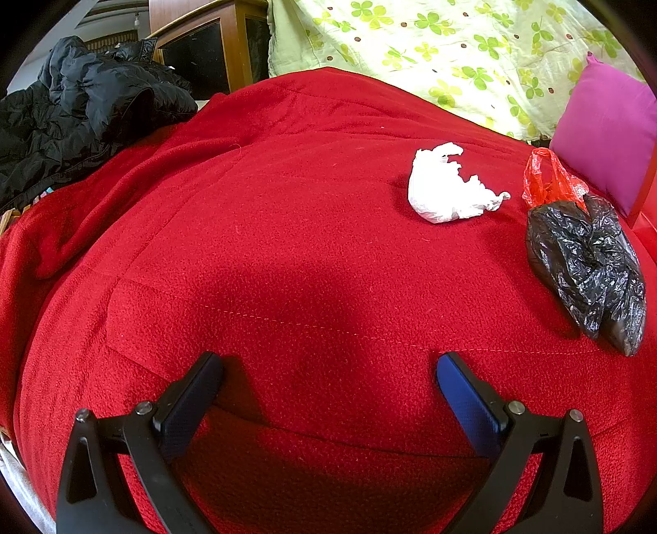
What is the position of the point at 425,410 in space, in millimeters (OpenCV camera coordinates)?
(41, 54, 90)

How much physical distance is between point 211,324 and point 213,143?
289 mm

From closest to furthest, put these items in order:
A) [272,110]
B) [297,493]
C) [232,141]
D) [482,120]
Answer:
1. [297,493]
2. [232,141]
3. [272,110]
4. [482,120]

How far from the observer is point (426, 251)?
14.7 cm

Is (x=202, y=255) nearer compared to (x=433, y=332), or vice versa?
(x=433, y=332)

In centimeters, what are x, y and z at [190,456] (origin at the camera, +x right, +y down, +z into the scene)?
(-5.8, 7.4, 7.6)

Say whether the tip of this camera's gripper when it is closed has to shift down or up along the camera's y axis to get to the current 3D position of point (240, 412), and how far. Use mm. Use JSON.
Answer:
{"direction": "down", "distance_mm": 20}

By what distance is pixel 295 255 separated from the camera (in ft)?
0.48

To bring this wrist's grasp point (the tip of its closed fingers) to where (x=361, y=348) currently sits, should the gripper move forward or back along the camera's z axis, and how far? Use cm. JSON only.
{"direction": "back", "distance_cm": 2.1}

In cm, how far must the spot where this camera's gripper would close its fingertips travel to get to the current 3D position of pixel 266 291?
4.3

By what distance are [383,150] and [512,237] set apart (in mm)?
172

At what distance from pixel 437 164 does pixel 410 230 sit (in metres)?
0.05

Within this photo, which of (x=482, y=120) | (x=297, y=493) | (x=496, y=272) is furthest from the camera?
(x=482, y=120)

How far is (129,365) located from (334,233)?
5.76 inches

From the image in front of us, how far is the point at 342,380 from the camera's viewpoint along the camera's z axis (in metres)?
0.10

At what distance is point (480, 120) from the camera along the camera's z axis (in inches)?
19.09

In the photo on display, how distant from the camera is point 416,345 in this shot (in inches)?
4.31

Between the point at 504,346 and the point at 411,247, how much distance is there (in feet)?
0.27

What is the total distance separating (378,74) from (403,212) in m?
0.60

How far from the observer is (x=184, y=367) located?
102 mm

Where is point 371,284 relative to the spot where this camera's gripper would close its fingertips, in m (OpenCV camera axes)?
(0.024, -0.033, 0.002)

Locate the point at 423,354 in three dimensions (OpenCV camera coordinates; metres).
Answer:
(0.044, 0.033, 0.106)

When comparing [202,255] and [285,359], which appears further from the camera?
[202,255]

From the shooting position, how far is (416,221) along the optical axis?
0.17 meters

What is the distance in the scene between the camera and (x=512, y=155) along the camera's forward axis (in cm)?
26.9

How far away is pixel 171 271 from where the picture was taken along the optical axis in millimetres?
142

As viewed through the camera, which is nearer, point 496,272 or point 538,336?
point 538,336
